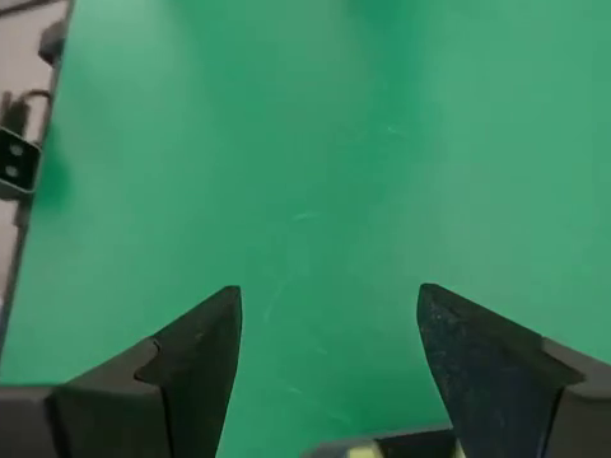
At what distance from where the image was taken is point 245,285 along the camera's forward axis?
10.22 inches

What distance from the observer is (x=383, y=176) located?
258 mm

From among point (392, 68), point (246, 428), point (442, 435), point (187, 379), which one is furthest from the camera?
point (392, 68)

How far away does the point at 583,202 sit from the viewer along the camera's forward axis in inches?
8.83

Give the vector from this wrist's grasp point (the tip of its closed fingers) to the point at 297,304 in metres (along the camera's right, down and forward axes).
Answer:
(-0.011, 0.026, 0.138)

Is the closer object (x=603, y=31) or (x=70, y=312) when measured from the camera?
(x=603, y=31)

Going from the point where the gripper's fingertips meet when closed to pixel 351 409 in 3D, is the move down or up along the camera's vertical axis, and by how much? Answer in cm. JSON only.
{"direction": "down", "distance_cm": 7.8}

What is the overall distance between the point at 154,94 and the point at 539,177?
28.2 centimetres

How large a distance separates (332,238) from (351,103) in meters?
0.095

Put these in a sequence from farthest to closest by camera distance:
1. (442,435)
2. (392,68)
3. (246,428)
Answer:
(392,68) → (246,428) → (442,435)

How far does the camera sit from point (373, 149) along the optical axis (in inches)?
10.45

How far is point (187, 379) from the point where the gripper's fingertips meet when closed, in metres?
0.051

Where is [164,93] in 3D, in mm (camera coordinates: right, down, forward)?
(-113, -109, 326)

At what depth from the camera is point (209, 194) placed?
287mm

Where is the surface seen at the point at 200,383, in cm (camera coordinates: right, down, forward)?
(-1.8, 2.7, 7.1)

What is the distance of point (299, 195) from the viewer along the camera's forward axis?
26.9 cm

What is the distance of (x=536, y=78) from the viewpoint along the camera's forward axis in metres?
0.252

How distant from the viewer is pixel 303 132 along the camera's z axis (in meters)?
0.283

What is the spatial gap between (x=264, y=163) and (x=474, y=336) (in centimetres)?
22.3

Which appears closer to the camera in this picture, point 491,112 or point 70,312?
point 491,112

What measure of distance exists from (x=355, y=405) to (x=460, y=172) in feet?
0.477

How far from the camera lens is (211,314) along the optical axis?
8.4cm

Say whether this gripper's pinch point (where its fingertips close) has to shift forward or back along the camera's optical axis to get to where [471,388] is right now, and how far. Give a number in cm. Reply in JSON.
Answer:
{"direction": "back", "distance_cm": 2.9}

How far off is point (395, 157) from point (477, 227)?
0.213 feet

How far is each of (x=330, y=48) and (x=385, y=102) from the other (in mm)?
63

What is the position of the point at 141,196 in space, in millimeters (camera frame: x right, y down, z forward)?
(-122, -24, 301)
